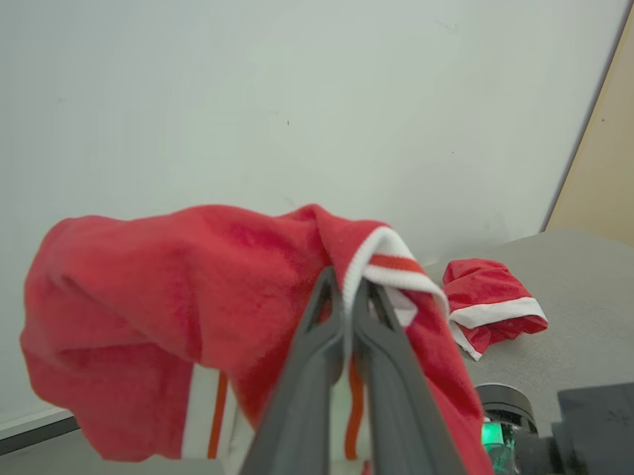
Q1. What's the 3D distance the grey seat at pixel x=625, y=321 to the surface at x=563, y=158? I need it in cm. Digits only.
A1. 116.7

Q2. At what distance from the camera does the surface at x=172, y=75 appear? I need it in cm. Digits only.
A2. 57.2

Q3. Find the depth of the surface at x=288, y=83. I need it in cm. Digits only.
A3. 68.2

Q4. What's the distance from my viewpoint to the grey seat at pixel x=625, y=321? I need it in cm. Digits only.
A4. 61.0

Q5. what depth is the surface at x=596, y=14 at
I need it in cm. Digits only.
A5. 119.8

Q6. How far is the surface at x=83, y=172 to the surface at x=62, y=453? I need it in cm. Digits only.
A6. 53.0

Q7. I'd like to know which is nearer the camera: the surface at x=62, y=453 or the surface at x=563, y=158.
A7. surface at x=62, y=453

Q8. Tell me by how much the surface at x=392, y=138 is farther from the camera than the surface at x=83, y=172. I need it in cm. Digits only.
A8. 33.1

